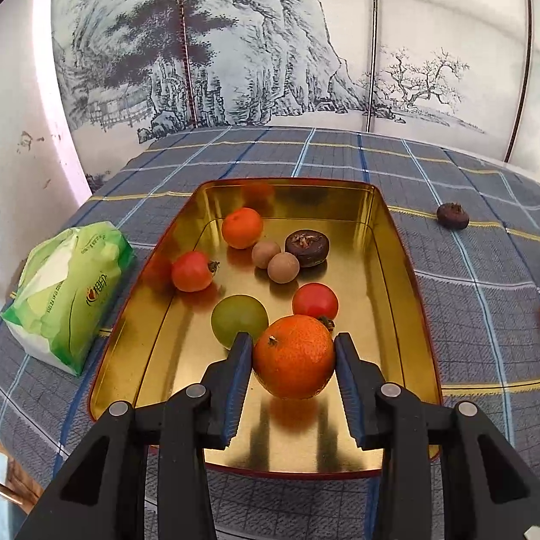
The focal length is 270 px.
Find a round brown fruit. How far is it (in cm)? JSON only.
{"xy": [282, 270], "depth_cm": 20.4}
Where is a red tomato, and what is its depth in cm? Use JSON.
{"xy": [316, 301], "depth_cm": 17.0}
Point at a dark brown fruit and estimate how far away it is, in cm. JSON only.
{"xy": [306, 244], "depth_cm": 21.8}
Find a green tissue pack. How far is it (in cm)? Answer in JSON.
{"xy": [71, 273], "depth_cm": 15.1}
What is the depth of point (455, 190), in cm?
35.3
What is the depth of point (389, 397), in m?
0.071
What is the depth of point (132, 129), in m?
0.621
